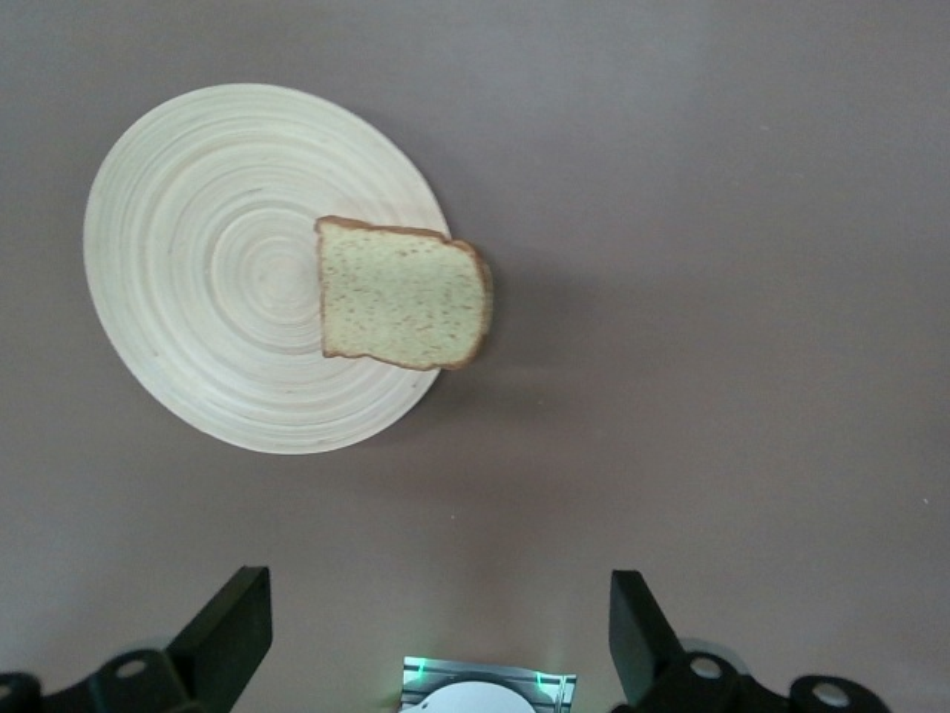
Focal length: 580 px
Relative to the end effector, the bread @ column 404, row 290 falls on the left.
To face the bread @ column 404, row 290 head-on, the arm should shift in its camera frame up.
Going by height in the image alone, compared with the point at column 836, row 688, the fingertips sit higher.
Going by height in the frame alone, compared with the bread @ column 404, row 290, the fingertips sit lower.
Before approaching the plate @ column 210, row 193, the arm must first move 207 mm to the left and 172 mm up.
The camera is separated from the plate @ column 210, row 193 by 460 mm.
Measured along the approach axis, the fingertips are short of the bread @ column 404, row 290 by 290 mm.
